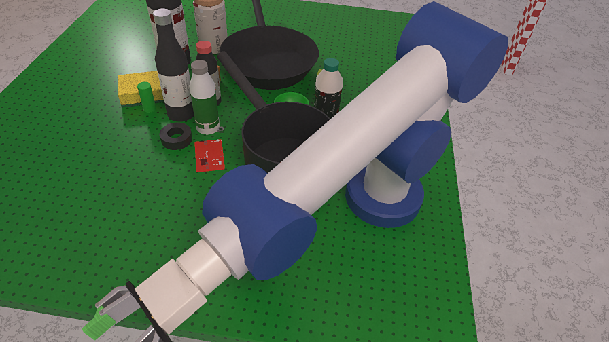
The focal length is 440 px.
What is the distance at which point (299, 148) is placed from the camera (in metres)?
0.592

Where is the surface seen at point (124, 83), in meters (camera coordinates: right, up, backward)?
(-0.393, 0.190, -0.959)

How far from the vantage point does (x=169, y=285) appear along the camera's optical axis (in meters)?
0.537

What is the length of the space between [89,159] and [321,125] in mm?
452

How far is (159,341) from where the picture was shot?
1.604 feet

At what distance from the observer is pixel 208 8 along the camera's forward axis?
102.6 centimetres

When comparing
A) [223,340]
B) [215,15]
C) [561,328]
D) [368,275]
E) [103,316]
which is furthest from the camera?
[561,328]

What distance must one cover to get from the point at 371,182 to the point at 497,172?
160.2 cm

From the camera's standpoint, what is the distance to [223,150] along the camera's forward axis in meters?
0.886

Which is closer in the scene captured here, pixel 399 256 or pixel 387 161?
pixel 387 161

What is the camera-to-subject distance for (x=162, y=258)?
708 millimetres

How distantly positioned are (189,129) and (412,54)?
1.576 ft

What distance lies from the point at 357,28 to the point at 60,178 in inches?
33.66

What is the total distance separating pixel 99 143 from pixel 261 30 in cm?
50.4

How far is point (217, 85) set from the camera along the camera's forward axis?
950 millimetres

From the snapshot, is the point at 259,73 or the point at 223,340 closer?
the point at 223,340

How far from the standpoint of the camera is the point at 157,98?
3.170 feet

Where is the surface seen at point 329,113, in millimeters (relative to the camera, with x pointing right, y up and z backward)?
(53, 122, -936)

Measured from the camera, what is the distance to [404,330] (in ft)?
2.125

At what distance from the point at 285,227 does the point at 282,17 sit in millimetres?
902

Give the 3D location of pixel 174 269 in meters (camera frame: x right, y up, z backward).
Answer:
(-0.163, -0.123, -0.553)

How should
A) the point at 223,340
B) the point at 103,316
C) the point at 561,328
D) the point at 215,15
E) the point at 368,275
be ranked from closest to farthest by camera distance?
the point at 103,316 < the point at 223,340 < the point at 368,275 < the point at 215,15 < the point at 561,328
